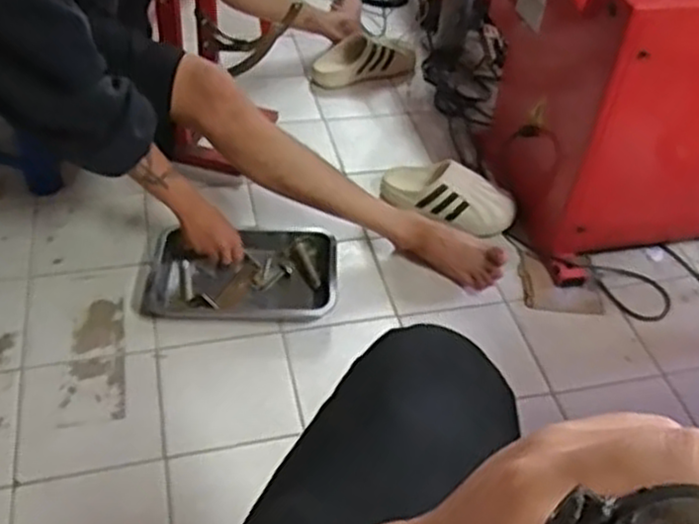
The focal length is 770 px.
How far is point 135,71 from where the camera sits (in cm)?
125.6

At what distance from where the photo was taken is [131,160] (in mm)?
1159

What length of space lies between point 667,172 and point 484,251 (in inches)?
20.85

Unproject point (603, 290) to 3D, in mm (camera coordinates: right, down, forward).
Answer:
(445, 49, 1344)

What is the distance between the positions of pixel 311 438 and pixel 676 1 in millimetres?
870

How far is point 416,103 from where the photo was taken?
1.716 meters

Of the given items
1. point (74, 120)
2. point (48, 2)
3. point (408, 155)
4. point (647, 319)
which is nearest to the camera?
point (48, 2)

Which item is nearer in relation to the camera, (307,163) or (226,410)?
(226,410)

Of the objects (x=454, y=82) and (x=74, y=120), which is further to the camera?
(x=454, y=82)

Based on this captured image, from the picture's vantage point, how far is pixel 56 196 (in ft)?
4.727

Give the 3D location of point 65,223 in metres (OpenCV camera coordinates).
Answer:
(-0.510, -0.069, 1.402)

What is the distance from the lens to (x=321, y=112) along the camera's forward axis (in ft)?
5.497

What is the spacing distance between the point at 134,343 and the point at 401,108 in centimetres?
80.1

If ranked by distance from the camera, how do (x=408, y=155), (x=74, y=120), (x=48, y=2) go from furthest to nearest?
(x=408, y=155) > (x=74, y=120) > (x=48, y=2)

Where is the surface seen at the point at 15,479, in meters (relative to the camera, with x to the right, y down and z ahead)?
(-0.443, 0.287, 1.047)

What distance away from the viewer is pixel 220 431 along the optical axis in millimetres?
1119

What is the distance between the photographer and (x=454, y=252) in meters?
1.317

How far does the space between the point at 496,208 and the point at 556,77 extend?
0.290m

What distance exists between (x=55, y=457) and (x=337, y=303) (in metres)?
0.472

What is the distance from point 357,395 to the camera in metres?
0.597

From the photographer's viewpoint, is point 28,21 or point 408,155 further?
point 408,155

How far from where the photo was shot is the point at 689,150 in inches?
59.90

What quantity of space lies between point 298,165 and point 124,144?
0.273m
